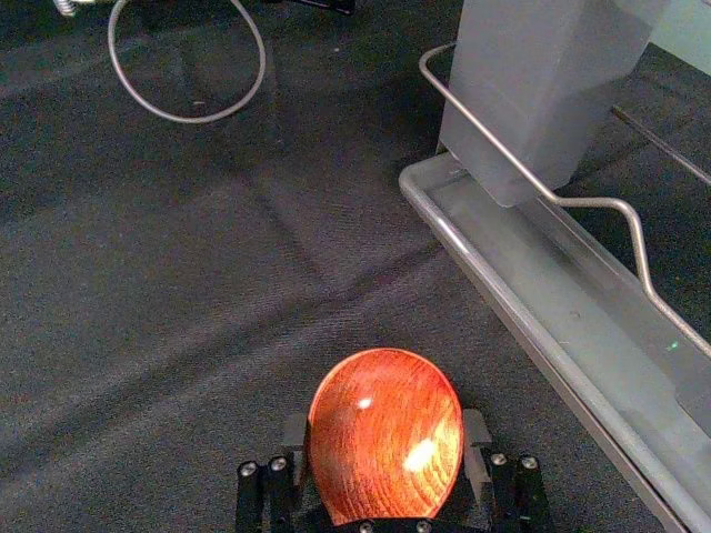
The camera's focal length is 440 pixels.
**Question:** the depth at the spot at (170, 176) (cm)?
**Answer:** 26.9 centimeters.

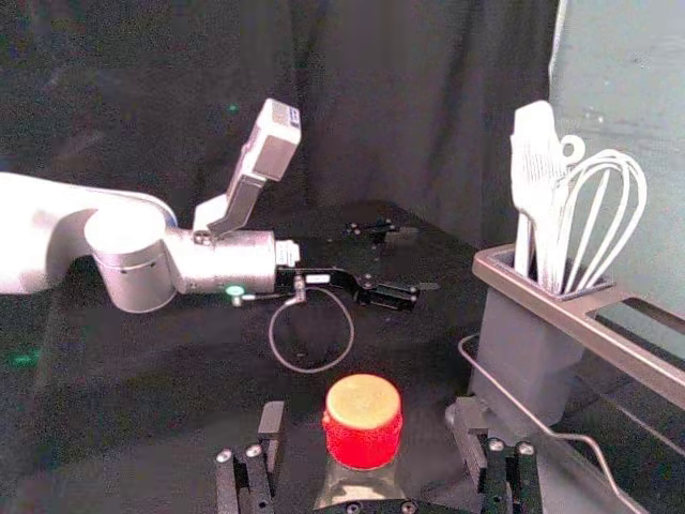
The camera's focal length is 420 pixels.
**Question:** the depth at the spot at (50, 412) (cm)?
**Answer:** 36.3 centimeters.

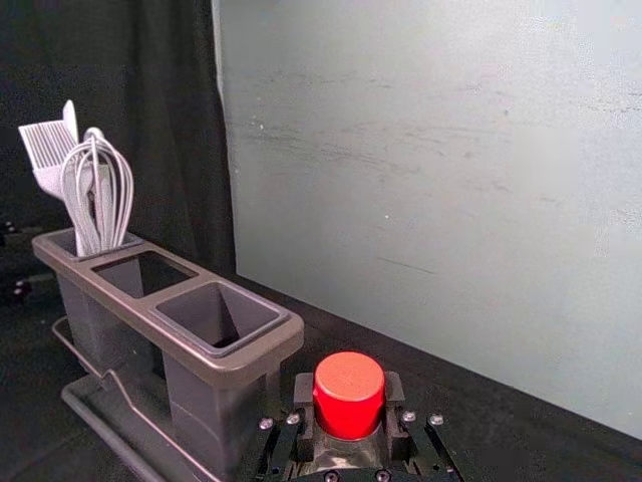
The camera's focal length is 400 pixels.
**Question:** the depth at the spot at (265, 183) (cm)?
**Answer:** 93.7 centimeters.

